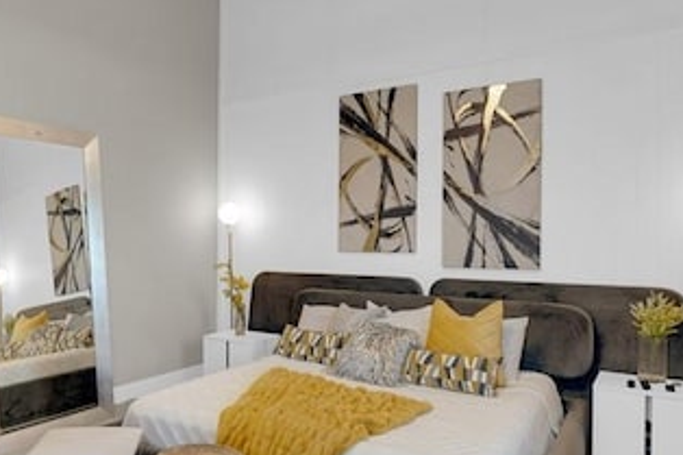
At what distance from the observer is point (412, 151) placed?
4543mm

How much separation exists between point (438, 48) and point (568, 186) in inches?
53.1

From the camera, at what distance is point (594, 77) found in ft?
13.2

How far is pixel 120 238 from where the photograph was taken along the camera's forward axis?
4.45 metres

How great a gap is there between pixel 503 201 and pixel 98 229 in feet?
9.42

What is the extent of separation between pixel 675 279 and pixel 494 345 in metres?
1.14

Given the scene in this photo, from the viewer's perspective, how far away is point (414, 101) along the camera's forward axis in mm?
4550

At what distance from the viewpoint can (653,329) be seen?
139 inches

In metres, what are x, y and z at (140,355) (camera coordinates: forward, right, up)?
(4.57, -1.64, -1.04)

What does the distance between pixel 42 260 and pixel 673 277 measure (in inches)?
155

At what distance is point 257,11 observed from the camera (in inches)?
209

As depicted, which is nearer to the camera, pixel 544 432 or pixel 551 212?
pixel 544 432

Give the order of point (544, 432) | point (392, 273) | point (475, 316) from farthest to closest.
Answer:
point (392, 273), point (475, 316), point (544, 432)

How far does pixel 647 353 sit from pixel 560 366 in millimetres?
455

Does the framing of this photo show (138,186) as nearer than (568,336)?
No

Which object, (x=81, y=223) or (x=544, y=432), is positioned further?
(x=81, y=223)

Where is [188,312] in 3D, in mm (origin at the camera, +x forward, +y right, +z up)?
(5071, -1377, -755)

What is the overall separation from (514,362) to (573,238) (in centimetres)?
96

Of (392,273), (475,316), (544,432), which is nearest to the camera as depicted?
(544,432)

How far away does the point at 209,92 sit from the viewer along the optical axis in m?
5.38

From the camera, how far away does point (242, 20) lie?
5390 millimetres

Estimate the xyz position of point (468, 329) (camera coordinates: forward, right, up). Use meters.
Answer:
(3.61, 0.71, -0.61)

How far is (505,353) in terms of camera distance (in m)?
3.63
